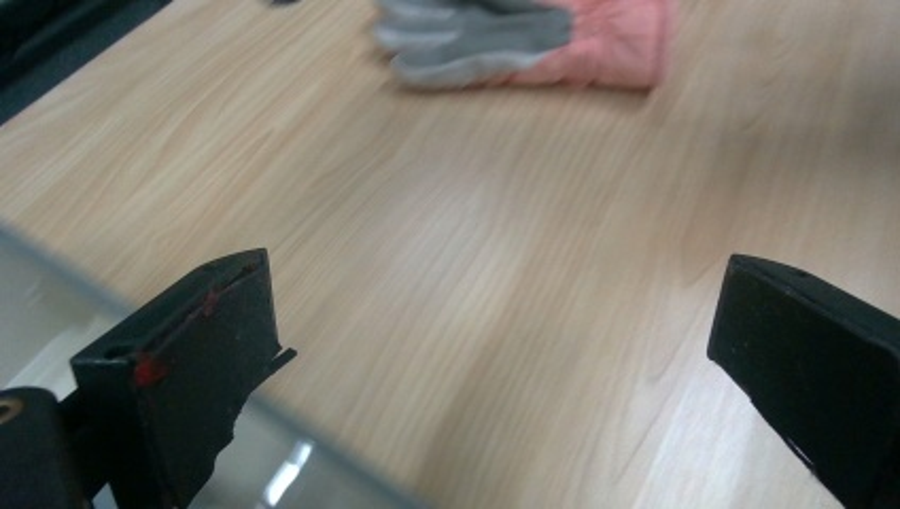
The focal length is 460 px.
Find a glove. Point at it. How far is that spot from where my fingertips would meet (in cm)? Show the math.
Where the fingertips would meet: pixel (489, 285), depth ≈ 11.4 cm
Glove: pixel (463, 43), depth ≈ 31.3 cm
Forward = object depth − fingertip depth = 31.3 − 11.4 = 19.9 cm
Right of the fingertips ≈ 0.0 cm
Down from the fingertips ≈ -15.2 cm
Straight-line distance = √(forward² + right² + down²) = √(19.9² + 0.0² + (-15.2)²) = 25.0 cm
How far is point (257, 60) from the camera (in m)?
0.36
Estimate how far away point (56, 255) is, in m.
0.28
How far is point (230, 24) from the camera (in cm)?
39.1
